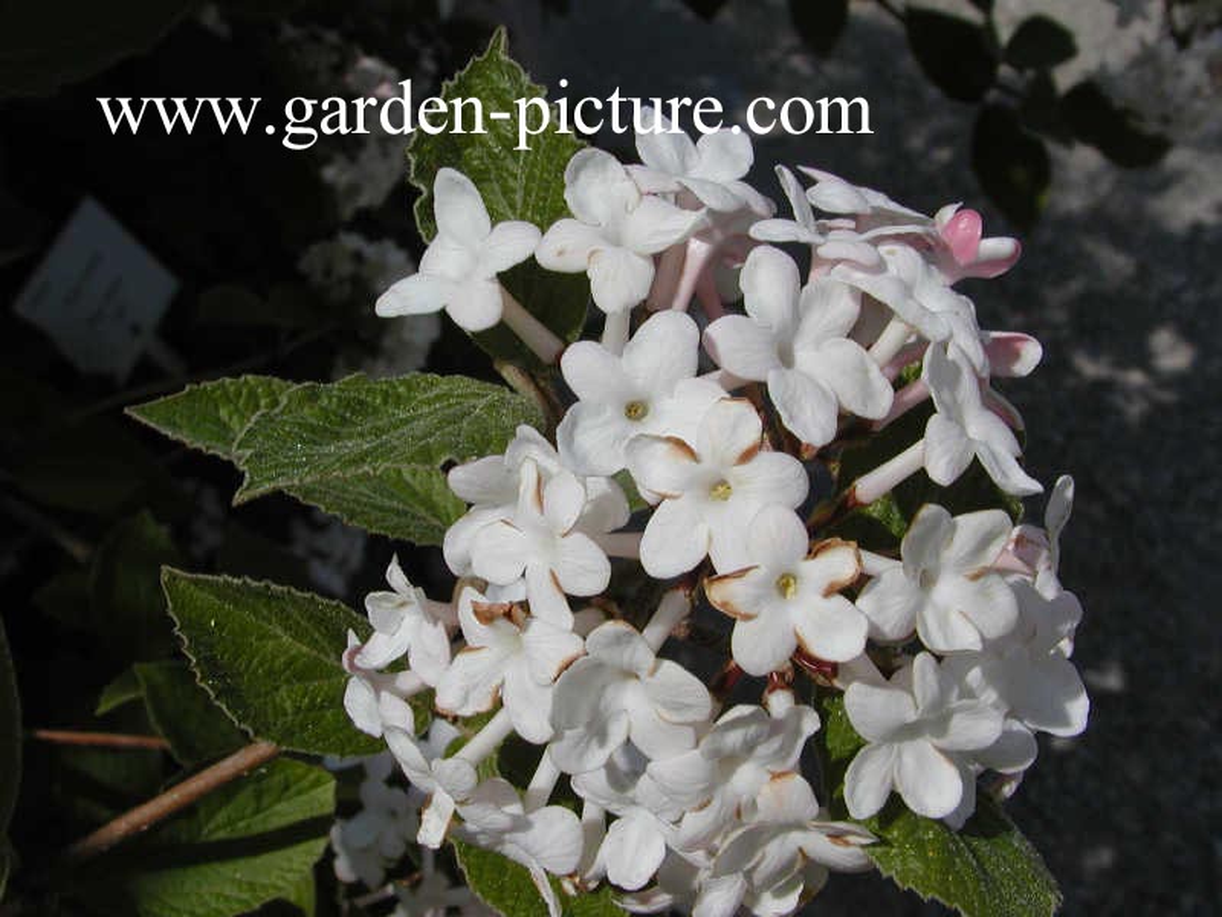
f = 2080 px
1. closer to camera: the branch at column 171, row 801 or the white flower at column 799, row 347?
the white flower
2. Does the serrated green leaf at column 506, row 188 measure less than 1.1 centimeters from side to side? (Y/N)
N
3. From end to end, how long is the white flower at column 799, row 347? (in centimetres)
approximately 2 centimeters
